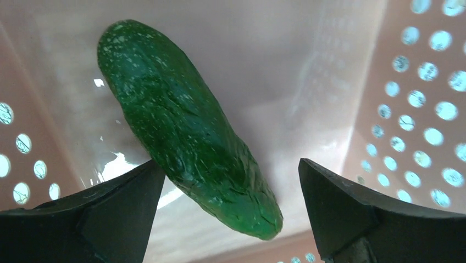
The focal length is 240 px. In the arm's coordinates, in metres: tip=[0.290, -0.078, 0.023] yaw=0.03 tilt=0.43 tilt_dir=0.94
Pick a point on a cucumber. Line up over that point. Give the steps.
Cucumber: pixel (175, 117)
Going straight down, the gripper lands at: (230, 163)
Gap right in the picture ≈ -0.030 m
Gap up in the picture ≈ 0.044 m
Picture right, in the arm's axes = (cos(yaw), sin(yaw)) = (cos(0.03), sin(0.03)) = (1.000, 0.030)
Picture up, in the arm's axes = (-sin(yaw), cos(yaw)) = (-0.030, 1.000)
Move = gap right × picture right + gap up × picture up = -0.030 × (1.000, 0.030) + 0.044 × (-0.030, 1.000) = (-0.031, 0.043) m
Goal = tip + move = (0.290, -0.078) + (-0.031, 0.043) = (0.259, -0.035) m
Length of the move = √((-0.031)² + 0.043²) = 0.053 m
Lined up to begin with (within 0.02 m)? 0.053 ≥ 0.02, so no
